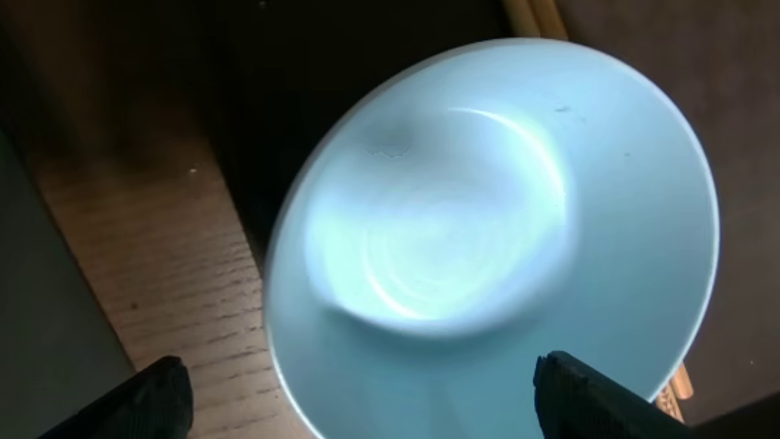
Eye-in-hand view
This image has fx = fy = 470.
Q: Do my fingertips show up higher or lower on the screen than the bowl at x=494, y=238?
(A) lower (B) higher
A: A
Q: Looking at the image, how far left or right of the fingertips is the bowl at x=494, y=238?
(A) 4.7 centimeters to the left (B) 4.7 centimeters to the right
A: B
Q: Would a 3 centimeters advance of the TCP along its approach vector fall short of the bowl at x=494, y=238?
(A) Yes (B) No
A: A
